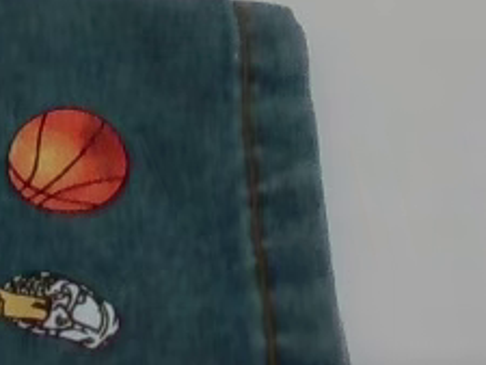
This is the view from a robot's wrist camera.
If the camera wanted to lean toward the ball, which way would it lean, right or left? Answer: Left.
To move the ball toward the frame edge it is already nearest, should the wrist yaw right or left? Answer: Right.
